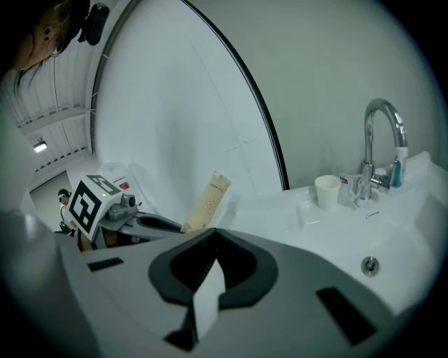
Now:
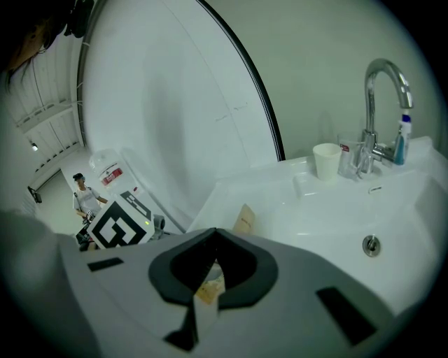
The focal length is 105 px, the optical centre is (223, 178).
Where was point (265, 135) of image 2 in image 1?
[271, 167]
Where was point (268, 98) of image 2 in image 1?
[274, 130]
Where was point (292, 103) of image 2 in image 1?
[296, 134]
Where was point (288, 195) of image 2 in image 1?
[291, 223]
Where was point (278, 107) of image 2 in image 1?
[283, 138]
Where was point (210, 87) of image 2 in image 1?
[222, 120]
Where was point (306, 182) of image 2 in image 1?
[308, 211]
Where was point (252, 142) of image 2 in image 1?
[259, 173]
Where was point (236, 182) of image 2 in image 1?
[243, 208]
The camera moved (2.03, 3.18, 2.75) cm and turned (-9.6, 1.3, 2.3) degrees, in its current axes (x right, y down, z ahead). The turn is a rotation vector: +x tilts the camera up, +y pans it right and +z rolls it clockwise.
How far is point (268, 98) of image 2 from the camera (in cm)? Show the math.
Match in image 1: (274, 130)
Lens distortion: too large to triangulate
Depth by eye ≈ 32.3 cm
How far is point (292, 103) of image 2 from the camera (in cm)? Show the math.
Match in image 1: (296, 134)
Lens distortion: too large to triangulate
Depth by eye ≈ 30.1 cm
